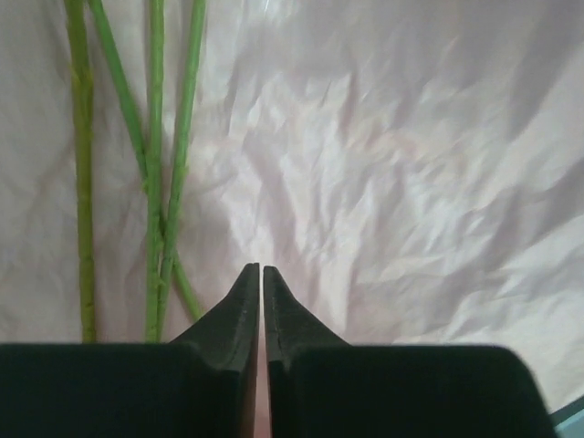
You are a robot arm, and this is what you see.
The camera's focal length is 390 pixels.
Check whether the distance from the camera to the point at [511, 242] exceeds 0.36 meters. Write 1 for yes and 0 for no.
0
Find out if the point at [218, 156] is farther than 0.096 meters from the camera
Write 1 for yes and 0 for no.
1
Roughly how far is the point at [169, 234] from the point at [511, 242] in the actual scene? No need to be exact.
0.20 meters
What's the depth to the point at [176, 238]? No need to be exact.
0.17 meters
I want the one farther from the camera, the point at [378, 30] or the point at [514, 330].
The point at [514, 330]
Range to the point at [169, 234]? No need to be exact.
0.17 meters
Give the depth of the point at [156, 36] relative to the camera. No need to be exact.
0.15 meters
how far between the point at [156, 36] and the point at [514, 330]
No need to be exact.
0.27 meters
